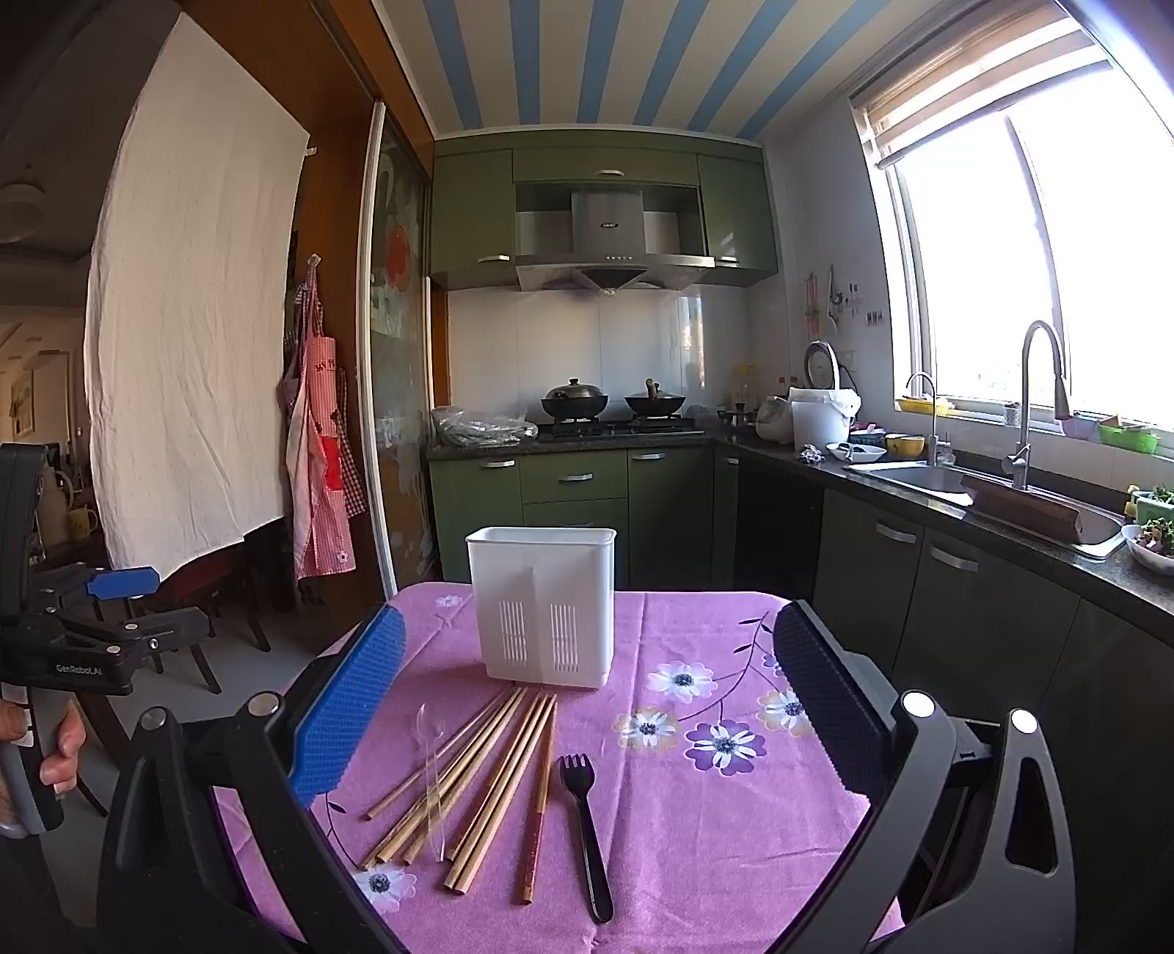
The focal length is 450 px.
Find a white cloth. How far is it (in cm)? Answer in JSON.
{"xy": [218, 415], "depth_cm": 89.5}
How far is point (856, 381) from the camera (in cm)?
161.5
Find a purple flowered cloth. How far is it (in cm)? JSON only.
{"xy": [723, 813], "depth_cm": 26.0}
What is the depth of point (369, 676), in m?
0.091
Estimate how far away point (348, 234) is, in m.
1.207
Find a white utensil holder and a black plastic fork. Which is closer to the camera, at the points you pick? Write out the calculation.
White utensil holder: pixel (544, 584), depth ~ 41.8 cm
Black plastic fork: pixel (577, 770), depth ~ 31.2 cm
Compare the depths: 31.2 < 41.8
Closer to the camera: black plastic fork
